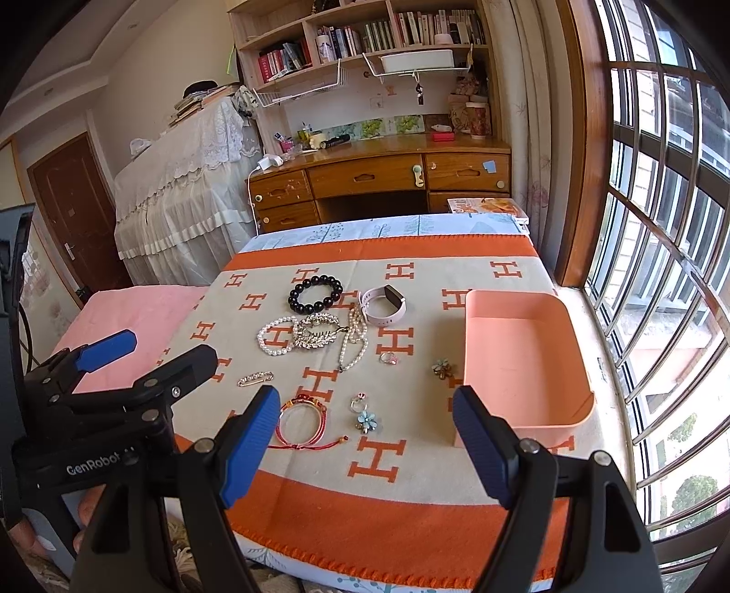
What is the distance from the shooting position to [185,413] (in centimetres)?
31.7

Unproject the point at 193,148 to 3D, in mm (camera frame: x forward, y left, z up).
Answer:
(1127, 958, 925)

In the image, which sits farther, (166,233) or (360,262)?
(166,233)

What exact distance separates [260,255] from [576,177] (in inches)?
36.55

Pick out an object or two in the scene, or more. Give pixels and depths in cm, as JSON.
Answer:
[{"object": "pink box", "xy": [520, 365], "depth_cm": 27.8}]

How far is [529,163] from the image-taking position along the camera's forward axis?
0.799 meters

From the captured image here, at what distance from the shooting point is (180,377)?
10.7 centimetres

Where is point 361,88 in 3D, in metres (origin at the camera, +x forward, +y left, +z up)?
(1.162, 0.026, 1.238)

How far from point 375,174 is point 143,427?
113.7cm

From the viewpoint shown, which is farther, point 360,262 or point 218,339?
point 360,262

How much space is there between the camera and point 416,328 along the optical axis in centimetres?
35.4

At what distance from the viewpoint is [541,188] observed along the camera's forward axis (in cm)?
82.0

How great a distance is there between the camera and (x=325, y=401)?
0.987 ft

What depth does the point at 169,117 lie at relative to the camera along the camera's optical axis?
3.700ft

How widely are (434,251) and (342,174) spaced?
2.561 ft

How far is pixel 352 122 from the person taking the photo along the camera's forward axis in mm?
1316

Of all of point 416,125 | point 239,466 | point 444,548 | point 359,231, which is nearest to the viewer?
point 239,466

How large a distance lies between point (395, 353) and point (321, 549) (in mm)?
234
